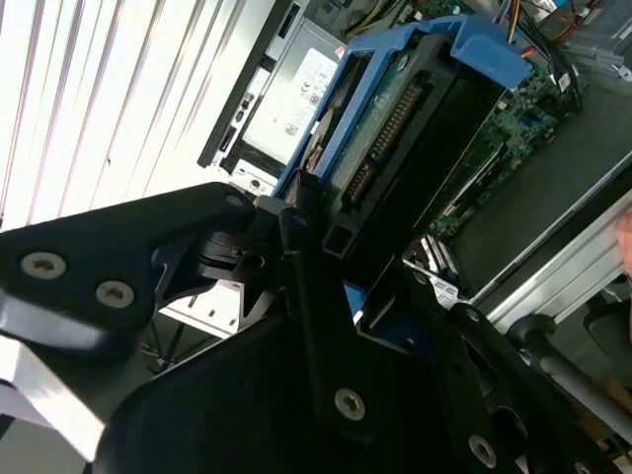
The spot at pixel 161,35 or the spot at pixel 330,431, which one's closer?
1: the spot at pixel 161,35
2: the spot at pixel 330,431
2
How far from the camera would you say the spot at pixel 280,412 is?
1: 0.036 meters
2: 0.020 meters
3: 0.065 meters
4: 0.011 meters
3
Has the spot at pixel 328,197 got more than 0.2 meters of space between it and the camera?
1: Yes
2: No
2
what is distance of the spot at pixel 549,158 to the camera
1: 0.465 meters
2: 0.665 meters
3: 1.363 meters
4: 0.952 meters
1
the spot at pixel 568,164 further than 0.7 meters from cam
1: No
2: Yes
1
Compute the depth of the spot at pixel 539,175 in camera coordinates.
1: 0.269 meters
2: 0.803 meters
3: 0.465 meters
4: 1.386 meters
3
